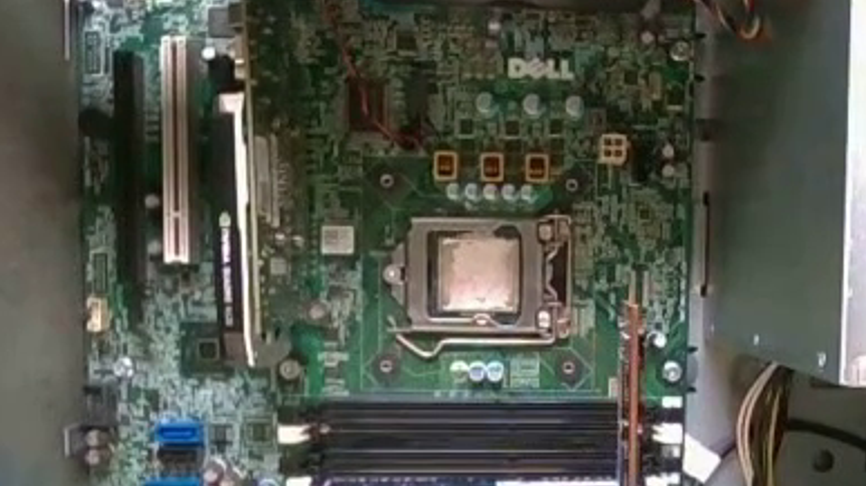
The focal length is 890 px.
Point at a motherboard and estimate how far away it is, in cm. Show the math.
Pixel: (381, 227)
Edge pixels: (83, 232), (689, 244)
Span in pixels = sqrt((689 - 83)^2 + (244 - 232)^2) = 606 px
Physical span: about 24.5 cm
Distance from the camera = focal length * physical span / span in pixels = 890 * 24.5 / 606 = 36.0 cm
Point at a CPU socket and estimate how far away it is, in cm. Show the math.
Pixel: (475, 278)
Edge pixels: (390, 287), (569, 284)
Span in pixels = sqrt((569 - 390)^2 + (287 - 284)^2) = 179 px
Physical span: about 7.3 cm
Distance from the camera = focal length * physical span / span in pixels = 890 * 7.3 / 179 = 36.3 cm
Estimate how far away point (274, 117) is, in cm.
30.4
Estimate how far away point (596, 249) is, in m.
0.367
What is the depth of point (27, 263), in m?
0.315
